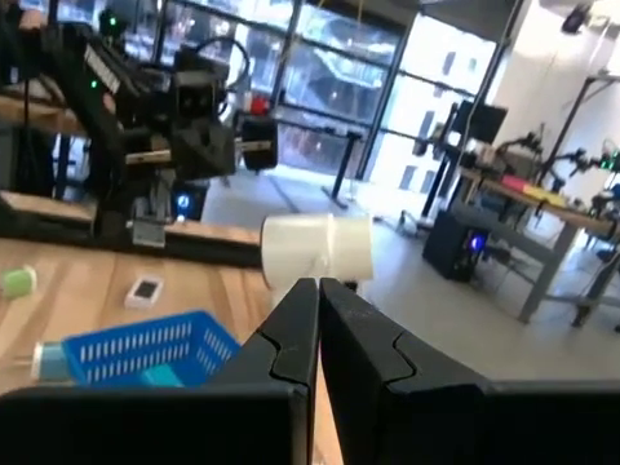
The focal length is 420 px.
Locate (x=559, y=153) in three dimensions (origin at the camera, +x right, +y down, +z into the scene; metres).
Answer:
(2.169, -0.693, 3.746)

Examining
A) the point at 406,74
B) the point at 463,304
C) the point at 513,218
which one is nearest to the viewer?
the point at 463,304

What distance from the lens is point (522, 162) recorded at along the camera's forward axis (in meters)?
3.64

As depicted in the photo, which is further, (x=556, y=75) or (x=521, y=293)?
(x=556, y=75)

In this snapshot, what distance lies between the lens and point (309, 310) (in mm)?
84

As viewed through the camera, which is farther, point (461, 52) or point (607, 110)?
point (461, 52)

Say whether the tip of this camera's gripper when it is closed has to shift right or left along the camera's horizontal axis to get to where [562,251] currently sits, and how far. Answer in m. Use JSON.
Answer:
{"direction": "right", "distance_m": 1.695}

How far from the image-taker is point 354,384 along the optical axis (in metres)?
0.07

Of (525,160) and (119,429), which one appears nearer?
(119,429)

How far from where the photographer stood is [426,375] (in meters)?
0.06

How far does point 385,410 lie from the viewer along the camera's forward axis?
0.195 ft

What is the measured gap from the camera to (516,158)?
365.7 centimetres

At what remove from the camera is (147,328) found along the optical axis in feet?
1.37

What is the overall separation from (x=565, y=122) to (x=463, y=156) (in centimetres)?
95.3

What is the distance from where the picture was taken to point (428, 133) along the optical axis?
4.60m

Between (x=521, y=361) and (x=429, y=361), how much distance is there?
9.096ft

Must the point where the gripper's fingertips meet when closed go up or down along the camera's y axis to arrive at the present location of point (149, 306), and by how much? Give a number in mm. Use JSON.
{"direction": "down", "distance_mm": 78}

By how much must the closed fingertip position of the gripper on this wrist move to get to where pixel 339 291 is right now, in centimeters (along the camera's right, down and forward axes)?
(0.2, -0.4, -1.3)

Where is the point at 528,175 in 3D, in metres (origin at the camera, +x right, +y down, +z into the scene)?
(1.837, -0.485, 3.618)

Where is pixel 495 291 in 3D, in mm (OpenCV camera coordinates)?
(1444, 458, 3362)

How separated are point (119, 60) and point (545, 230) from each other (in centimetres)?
338.3

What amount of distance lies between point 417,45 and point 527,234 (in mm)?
2236

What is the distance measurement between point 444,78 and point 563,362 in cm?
301.4

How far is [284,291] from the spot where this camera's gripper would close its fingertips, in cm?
49.2

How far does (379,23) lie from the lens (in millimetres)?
4131

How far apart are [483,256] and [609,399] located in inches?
148.03

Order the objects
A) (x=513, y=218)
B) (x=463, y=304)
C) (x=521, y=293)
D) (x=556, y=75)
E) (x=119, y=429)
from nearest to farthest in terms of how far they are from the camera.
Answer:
1. (x=119, y=429)
2. (x=463, y=304)
3. (x=521, y=293)
4. (x=513, y=218)
5. (x=556, y=75)
